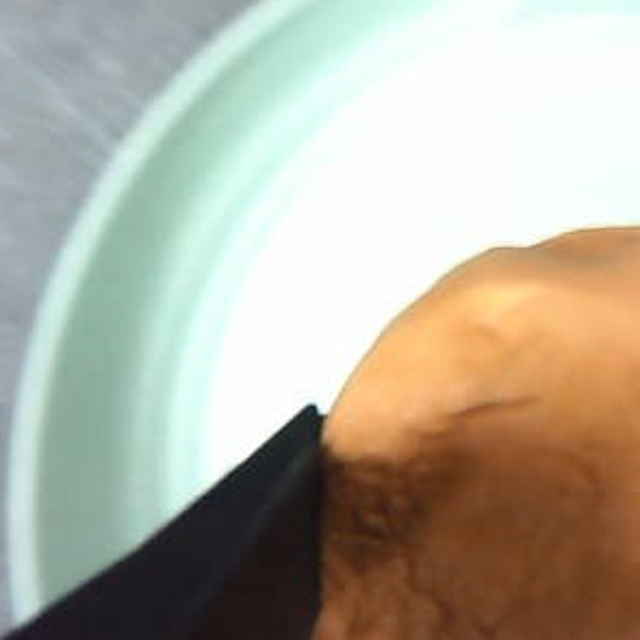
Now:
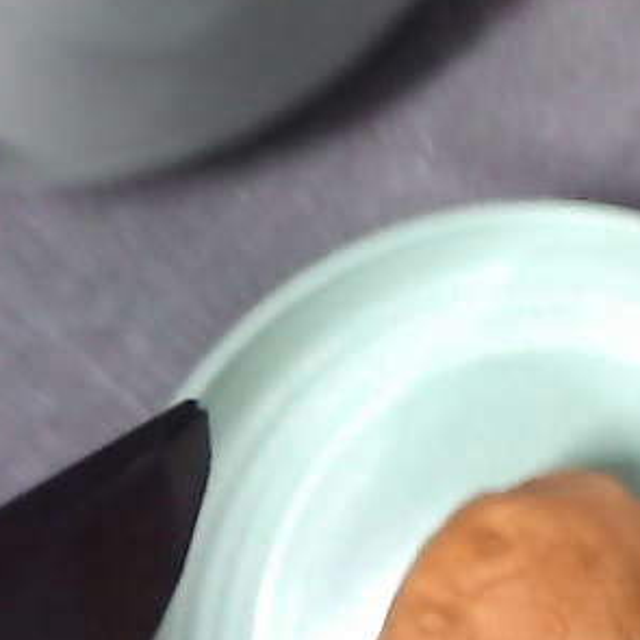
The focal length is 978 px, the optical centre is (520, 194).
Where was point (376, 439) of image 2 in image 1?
[401, 189]
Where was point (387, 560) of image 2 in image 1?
hidden
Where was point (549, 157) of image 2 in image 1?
out of view
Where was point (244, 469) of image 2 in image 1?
[233, 215]
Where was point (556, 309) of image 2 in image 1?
out of view
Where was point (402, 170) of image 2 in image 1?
out of view
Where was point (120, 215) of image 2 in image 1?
out of view
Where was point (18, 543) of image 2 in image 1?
on the gripper
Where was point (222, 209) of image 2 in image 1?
out of view
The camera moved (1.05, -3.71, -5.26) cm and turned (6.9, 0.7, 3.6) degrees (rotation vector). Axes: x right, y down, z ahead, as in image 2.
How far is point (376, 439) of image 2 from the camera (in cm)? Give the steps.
Match in image 1: (401, 189)
Lens distortion: small
With the camera's turn undone = (401, 189) rotated by (-6.9, -0.7, -3.6) degrees = (392, 315)
Disparity in y = 315 - 439 = -124 px
Pixels from centre = 315 - 194 = 121 px
Depth = (focal length * move down - pixels from centre * move ahead) / disparity = (978 * (-3.71) - 121 * (-5.26)) / (-124) = (-3628.38 - (-636.46)) / (-124) = -2991.92 / (-124) = 24.1 cm
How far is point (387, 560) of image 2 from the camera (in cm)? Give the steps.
Match in image 1: hidden, so can't triangulate
Depth ≈ 23.6 cm
